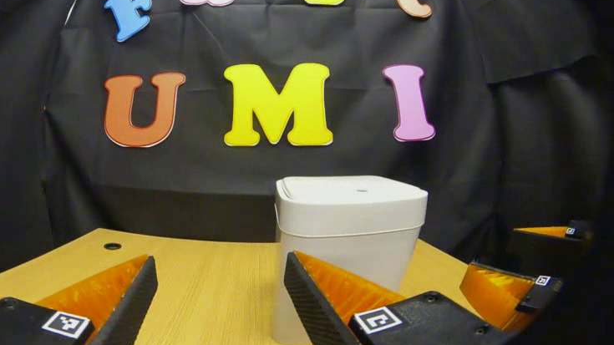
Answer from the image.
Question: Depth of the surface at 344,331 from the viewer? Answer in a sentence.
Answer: The camera sees the surface at 344,331 at a depth of 0.081m.

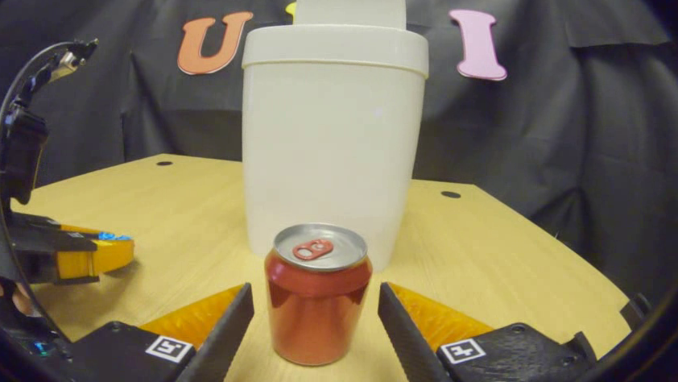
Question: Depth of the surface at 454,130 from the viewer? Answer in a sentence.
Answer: The camera sees the surface at 454,130 at a depth of 0.719m.

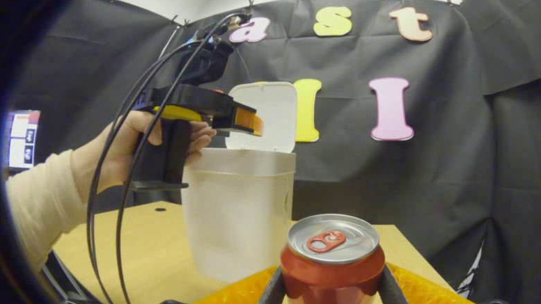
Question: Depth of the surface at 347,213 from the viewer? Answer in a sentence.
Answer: The camera sees the surface at 347,213 at a depth of 0.805m.

